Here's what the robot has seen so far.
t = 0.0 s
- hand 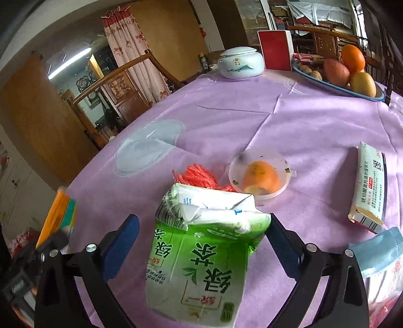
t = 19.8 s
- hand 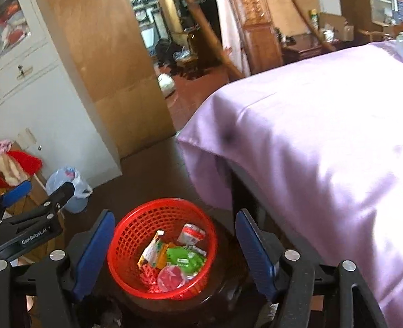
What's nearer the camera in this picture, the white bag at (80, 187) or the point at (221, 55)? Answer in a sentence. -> The point at (221, 55) is in front.
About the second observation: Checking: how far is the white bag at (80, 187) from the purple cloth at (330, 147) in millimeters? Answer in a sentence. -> My estimate is 1257 mm.
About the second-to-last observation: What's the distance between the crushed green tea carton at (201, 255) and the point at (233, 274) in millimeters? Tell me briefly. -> 25 mm
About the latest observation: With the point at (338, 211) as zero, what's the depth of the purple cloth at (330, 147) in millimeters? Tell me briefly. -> Just about 35 mm.
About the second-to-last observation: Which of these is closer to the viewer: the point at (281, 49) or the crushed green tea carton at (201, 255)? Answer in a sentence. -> The crushed green tea carton at (201, 255) is closest.
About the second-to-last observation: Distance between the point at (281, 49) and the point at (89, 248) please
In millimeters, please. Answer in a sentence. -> My estimate is 566 mm.
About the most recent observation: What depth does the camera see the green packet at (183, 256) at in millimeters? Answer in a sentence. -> The camera is 394 mm from the green packet at (183, 256).
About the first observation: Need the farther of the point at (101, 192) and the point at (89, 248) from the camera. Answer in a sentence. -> The point at (101, 192) is further away.
